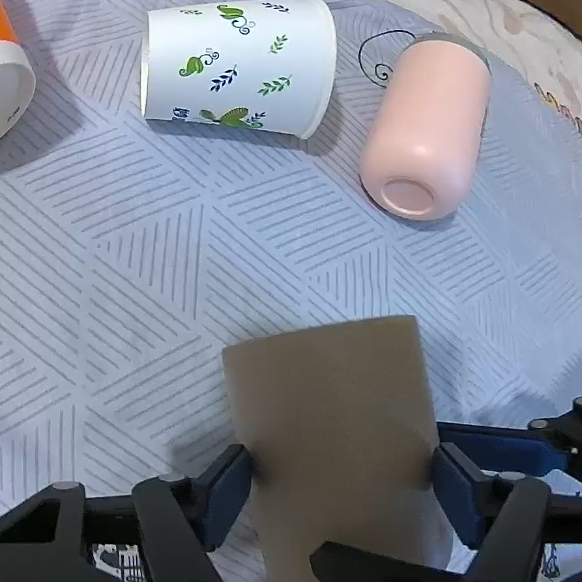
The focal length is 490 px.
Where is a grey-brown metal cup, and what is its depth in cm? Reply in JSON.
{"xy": [332, 434], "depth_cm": 13.5}
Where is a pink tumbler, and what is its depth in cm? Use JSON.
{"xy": [427, 129], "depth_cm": 22.2}
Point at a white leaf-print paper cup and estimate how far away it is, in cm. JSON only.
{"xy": [238, 67], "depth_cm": 17.6}
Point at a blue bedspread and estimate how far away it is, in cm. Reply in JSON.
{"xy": [38, 304], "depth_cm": 16.9}
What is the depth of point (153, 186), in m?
0.202
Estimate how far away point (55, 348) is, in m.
0.171
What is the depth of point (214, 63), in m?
0.172
